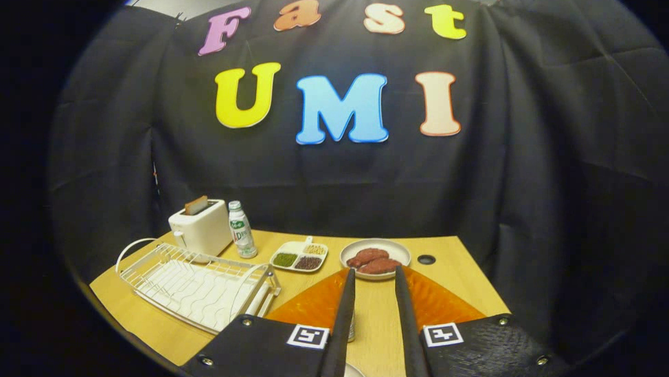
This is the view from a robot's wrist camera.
depth at the toaster seen at x=200, y=227 - 55.6 centimeters
camera-to-wooden table seen at x=469, y=275 distance - 46.2 centimeters
estimated 3D distance, pixel x=466, y=254 to the toaster seen at x=200, y=227 - 78.3 centimeters
sensor-to-pixel x=508, y=272 distance - 63.5 centimeters
the wooden table seen at x=469, y=275 to pixel x=353, y=215 straight line - 49.0 centimeters
viewer distance to pixel x=334, y=270 - 56.7 centimeters
